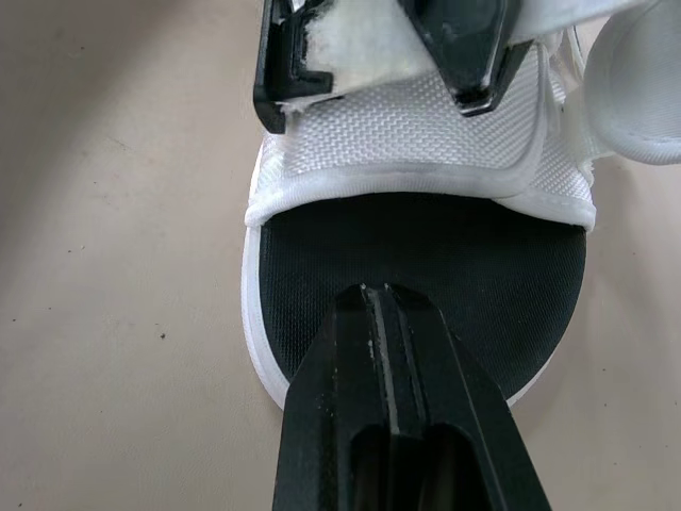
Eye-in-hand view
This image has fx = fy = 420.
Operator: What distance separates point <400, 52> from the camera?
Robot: The depth is 6.6 cm.
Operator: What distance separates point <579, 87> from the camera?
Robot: The depth is 11.3 cm.
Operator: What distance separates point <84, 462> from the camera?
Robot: The depth is 8.6 cm.
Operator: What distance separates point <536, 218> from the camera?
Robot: The depth is 11.5 cm.
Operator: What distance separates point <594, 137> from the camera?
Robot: The depth is 10.9 cm.
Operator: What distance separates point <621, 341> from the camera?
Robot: The depth is 13.5 cm.
